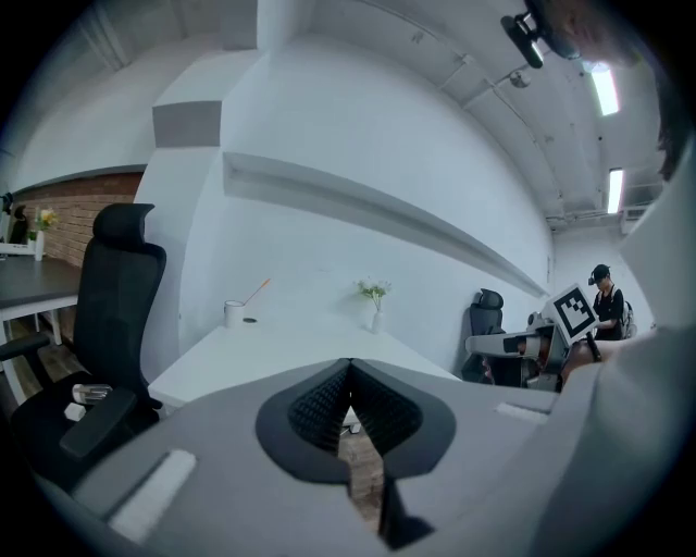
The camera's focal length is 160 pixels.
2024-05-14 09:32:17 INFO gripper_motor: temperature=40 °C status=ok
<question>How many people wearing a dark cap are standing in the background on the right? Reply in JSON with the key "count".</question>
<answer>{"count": 1}</answer>
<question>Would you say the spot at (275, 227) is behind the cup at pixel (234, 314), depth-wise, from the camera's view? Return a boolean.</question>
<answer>true</answer>
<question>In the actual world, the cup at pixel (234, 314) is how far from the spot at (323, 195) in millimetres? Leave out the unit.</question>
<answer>711</answer>
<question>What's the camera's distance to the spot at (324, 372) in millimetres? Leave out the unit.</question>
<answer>86</answer>
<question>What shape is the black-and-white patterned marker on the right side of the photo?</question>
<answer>The patterned marker is square.</answer>
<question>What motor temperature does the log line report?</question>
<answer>40 °C</answer>
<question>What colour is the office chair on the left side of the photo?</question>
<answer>The office chair on the left is black.</answer>
